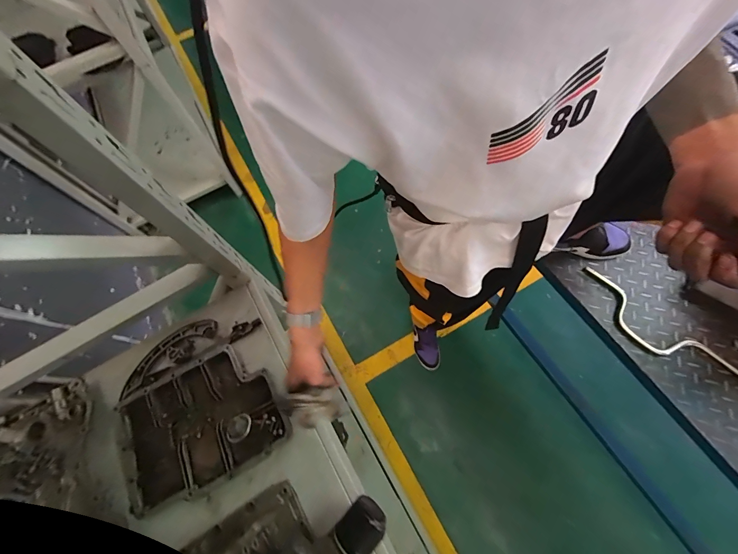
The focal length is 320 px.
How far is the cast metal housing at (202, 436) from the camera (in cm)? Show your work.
Edge pixels: (134, 483), (281, 409)
Actual size ≈ 32.8 cm
Apparent size = sqrt((281 - 134)^2 + (483 - 409)^2) = 165 px
Distance = focal length * actual size / apparent size = 320 * 32.8 / 165 = 63.6 cm
